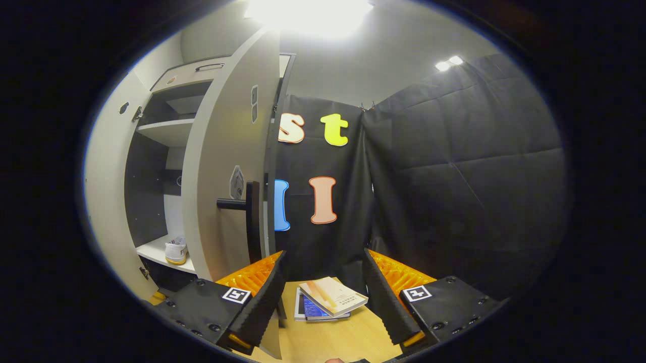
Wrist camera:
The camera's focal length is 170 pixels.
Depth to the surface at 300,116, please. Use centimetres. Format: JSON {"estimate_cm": 98.6}
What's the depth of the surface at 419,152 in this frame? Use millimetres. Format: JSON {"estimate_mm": 640}
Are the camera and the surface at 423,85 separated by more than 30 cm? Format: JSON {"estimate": true}
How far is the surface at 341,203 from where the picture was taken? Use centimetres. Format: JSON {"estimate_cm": 102.5}
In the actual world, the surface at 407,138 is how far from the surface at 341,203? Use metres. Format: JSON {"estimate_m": 0.598}
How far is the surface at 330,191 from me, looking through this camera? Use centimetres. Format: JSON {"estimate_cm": 100.3}
